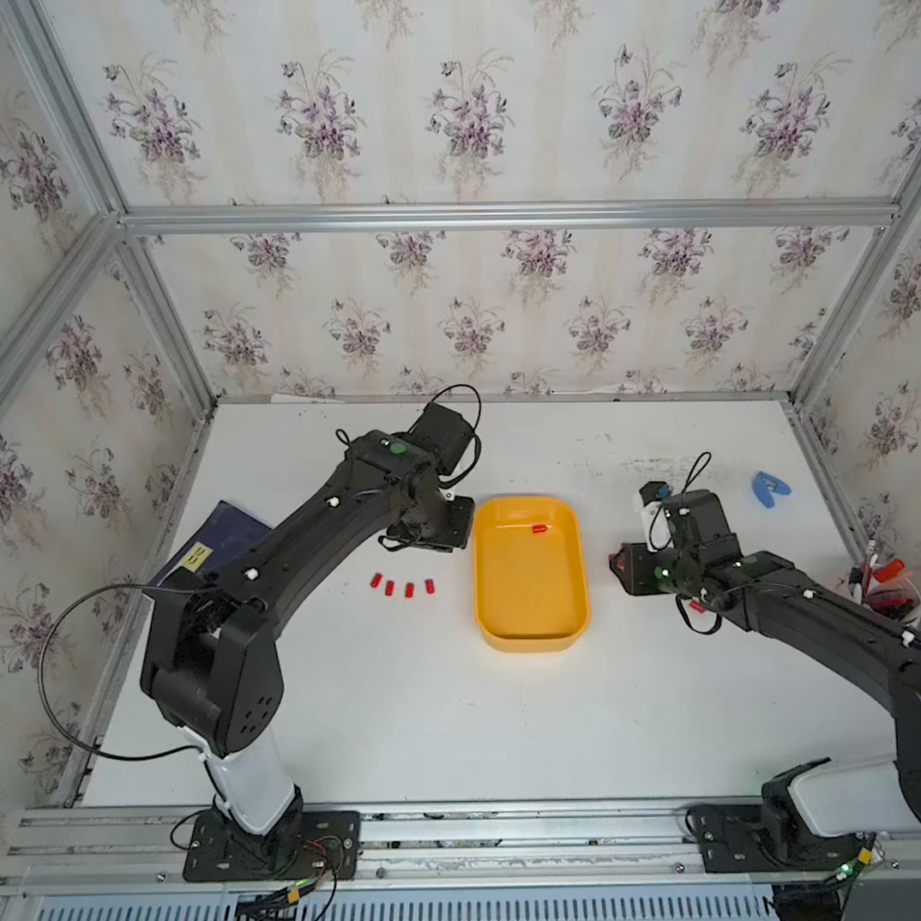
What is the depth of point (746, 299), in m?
1.118
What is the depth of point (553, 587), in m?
0.966
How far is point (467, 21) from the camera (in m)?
0.800
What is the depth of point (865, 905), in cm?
71.6
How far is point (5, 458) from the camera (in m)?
0.763
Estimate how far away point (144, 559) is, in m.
1.047
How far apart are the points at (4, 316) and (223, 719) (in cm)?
61.1
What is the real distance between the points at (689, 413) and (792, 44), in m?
0.615
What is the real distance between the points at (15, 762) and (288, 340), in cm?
74.0
